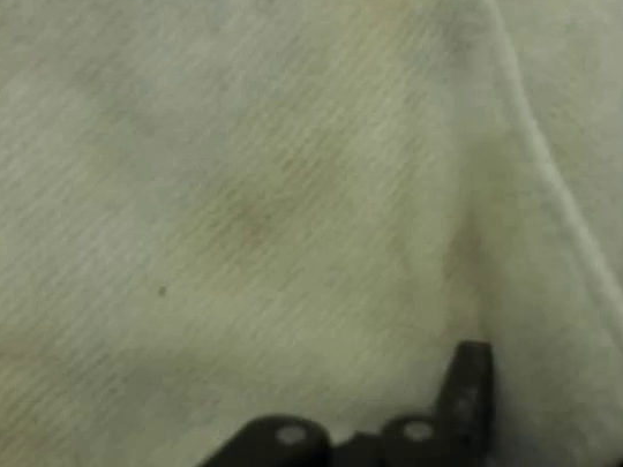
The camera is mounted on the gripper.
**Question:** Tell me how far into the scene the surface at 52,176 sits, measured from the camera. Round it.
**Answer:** 6 inches.

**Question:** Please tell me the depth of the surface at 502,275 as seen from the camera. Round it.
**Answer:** 7 inches.

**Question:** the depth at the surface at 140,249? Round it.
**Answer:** 6 inches.

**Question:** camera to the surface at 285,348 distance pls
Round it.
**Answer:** 7 inches.

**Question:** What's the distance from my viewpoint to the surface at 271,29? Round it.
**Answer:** 7 inches.

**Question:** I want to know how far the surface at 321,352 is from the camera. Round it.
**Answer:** 7 inches.

